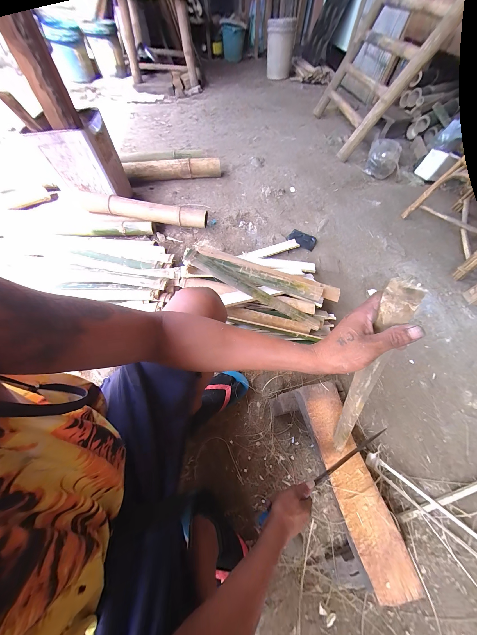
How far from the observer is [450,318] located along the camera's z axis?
82.6 cm

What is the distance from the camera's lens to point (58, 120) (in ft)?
2.850

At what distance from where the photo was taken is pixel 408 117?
1676 mm

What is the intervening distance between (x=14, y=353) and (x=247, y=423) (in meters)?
0.610

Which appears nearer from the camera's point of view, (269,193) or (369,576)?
(369,576)

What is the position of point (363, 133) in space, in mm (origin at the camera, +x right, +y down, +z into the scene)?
(811, -1202, 1345)

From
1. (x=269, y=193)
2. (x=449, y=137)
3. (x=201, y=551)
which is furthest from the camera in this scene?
(x=449, y=137)

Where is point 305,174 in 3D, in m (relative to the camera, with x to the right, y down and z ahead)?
(0.428, -0.921, 1.324)

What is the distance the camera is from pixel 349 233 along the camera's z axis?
1.043 m

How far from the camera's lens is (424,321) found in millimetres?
823

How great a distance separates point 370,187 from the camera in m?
1.345

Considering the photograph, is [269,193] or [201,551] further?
[269,193]

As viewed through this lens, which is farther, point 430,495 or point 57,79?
point 57,79

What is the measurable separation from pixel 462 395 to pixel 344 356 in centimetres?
81.9

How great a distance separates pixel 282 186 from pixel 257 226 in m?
0.427

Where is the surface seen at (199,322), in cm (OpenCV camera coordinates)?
(-5.5, 0.7, 29.5)

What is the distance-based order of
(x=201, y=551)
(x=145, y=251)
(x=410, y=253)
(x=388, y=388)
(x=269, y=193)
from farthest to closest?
(x=269, y=193)
(x=410, y=253)
(x=145, y=251)
(x=388, y=388)
(x=201, y=551)

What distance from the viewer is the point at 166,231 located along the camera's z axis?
103.9cm

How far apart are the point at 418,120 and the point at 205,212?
206.5 centimetres

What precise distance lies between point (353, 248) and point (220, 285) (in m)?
0.735

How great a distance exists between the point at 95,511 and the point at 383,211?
1576mm

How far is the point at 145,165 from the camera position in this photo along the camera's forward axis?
3.965 feet

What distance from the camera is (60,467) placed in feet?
0.688
